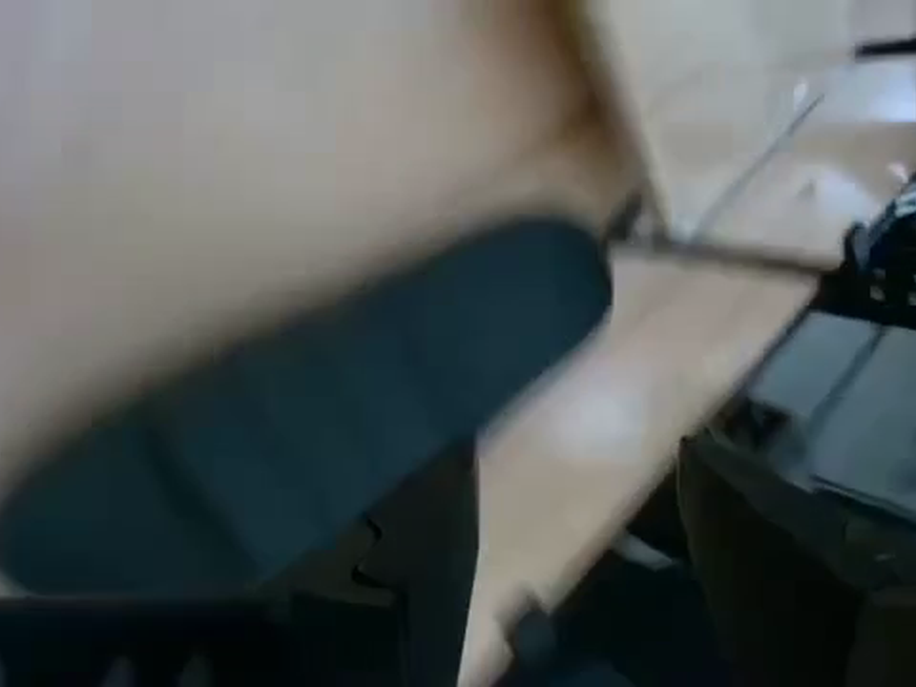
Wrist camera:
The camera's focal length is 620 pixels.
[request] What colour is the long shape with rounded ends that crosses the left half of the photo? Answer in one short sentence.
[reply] It is a dark blue-green.
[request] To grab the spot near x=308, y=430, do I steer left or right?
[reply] Left
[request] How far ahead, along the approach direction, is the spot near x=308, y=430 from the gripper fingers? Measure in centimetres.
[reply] 11.2 centimeters
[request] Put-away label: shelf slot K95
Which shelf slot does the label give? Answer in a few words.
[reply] Slot K95
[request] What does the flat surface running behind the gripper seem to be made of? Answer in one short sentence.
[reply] It seems to be made of wood or a wood-like laminate.
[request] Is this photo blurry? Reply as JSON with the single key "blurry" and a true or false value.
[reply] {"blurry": true}
